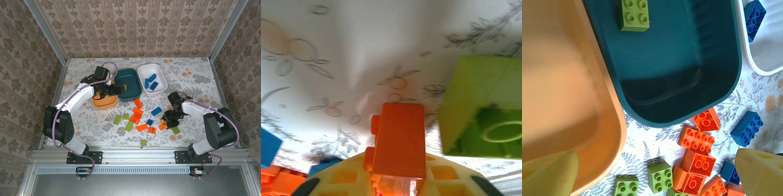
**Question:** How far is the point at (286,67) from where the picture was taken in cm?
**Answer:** By my estimate, the point at (286,67) is 6.0 cm from the camera.

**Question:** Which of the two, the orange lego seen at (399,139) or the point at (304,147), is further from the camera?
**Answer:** Between the orange lego seen at (399,139) and the point at (304,147), the greater distance from the camera belongs to the point at (304,147).

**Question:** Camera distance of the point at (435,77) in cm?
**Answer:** The point at (435,77) sits 6.1 cm from the camera.

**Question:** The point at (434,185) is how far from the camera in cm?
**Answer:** The distance between the camera and the point at (434,185) comes out to 5.8 cm.

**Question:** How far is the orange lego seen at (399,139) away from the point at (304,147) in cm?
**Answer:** The Euclidean distance from the orange lego seen at (399,139) to the point at (304,147) measures 9.7 cm.

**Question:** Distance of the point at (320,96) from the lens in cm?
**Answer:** The camera sees the point at (320,96) at a depth of 7.3 cm.

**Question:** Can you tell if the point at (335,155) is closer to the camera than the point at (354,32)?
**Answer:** Nope.

